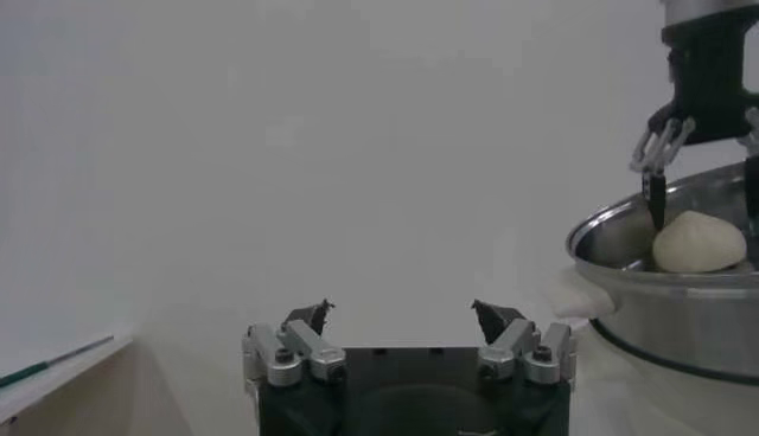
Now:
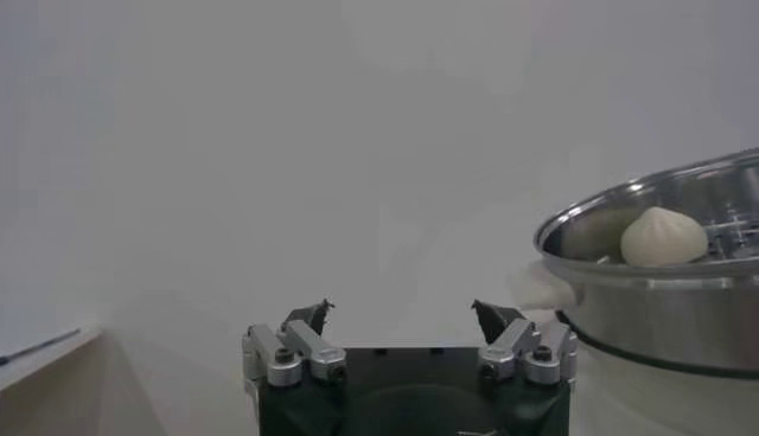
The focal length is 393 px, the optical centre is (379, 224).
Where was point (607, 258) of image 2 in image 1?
[640, 262]
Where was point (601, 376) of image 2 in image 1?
[640, 384]
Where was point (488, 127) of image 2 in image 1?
[511, 131]
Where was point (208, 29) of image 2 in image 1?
[233, 41]
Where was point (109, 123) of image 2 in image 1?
[139, 136]
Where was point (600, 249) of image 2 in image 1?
[633, 253]
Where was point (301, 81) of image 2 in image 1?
[325, 90]
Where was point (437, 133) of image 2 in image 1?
[459, 138]
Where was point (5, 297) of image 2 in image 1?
[43, 305]
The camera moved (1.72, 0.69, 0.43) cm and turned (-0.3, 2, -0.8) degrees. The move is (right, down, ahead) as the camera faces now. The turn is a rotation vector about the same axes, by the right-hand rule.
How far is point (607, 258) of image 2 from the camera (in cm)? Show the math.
Same point in image 1: (640, 262)
Lens distortion: small
Corrected for the turn = (640, 262) rotated by (0.3, -2, 0.8) degrees = (620, 263)
Shift in x = 620 - 607 = 13 px
Pixels from centre = 620 - 379 = 241 px
Depth = (focal length * move right - pixels from centre * move ahead) / shift = (393 * 1.72 - 241 * 0.43) / 13 = (675.96 - 103.63) / 13 = 572.33 / 13 = 44.0 cm
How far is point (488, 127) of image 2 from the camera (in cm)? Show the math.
Same point in image 1: (511, 131)
Lens distortion: small
Corrected for the turn = (511, 131) rotated by (0.3, -2, 0.8) degrees = (497, 132)
Shift in x = 497 - 488 = 9 px, too small to triangulate
Estimated depth: about 62.4 cm
